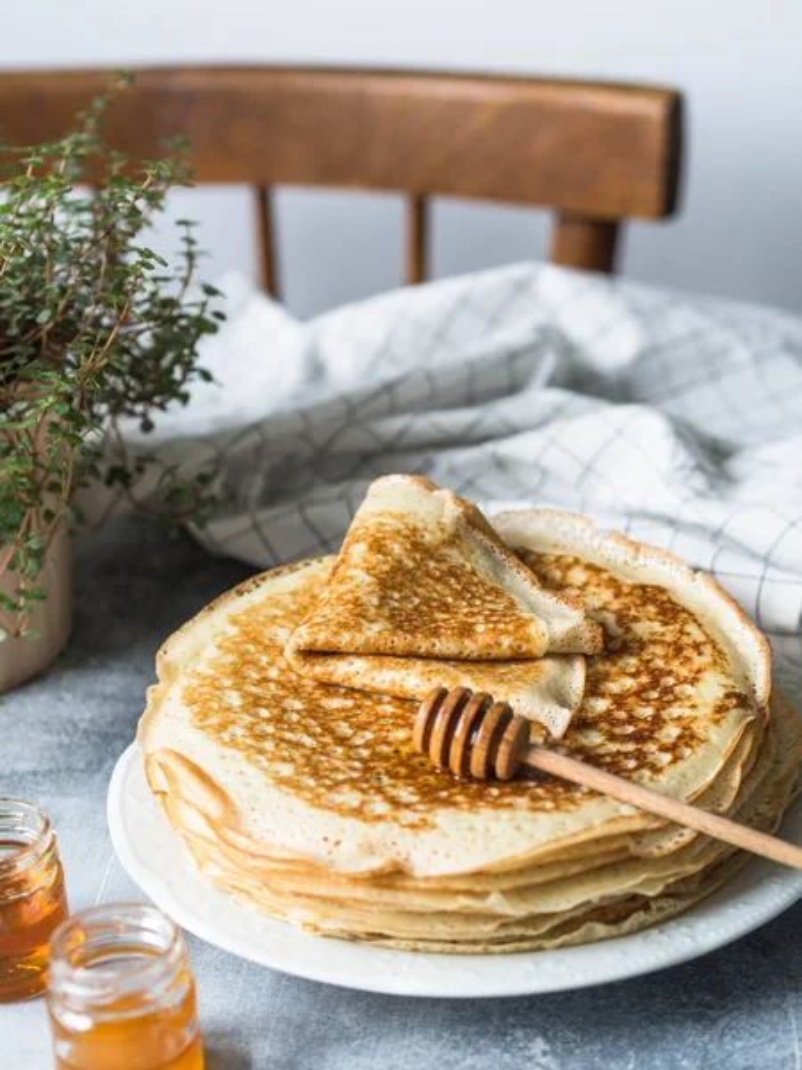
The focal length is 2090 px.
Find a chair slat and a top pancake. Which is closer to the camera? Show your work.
Chair slat: pixel (266, 239), depth ≈ 130.7 cm
Top pancake: pixel (364, 742), depth ≈ 65.7 cm
Compare the depths: 65.7 < 130.7
Closer: top pancake
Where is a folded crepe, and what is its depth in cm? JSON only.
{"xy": [442, 609], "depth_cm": 71.1}
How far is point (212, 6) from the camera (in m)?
1.64
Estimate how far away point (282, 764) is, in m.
0.64
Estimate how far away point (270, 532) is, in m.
0.89
